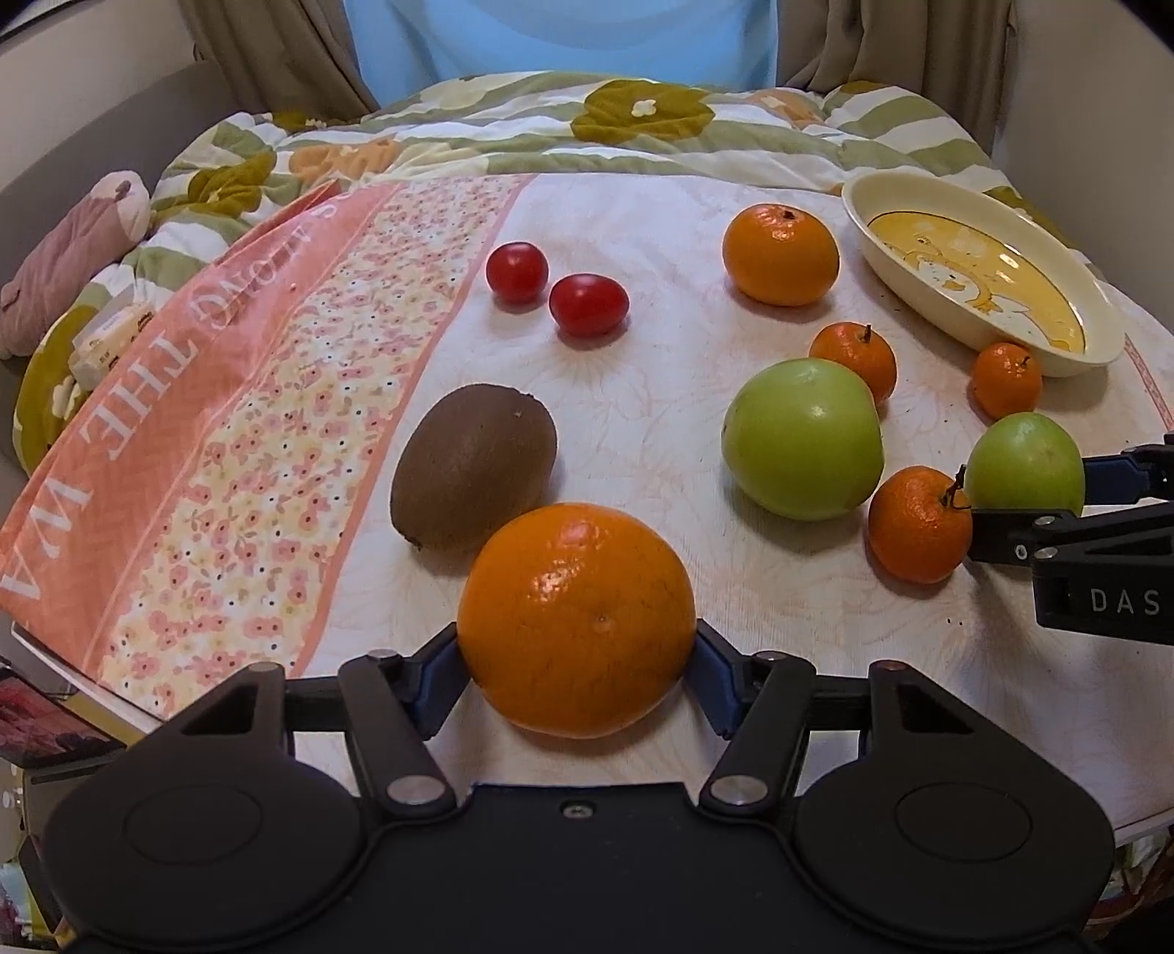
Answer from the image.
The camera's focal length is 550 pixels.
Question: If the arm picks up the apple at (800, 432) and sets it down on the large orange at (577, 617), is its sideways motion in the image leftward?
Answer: yes

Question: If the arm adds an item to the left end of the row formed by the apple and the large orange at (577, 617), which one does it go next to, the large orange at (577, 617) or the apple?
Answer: the large orange

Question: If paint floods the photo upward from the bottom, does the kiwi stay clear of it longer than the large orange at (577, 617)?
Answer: yes

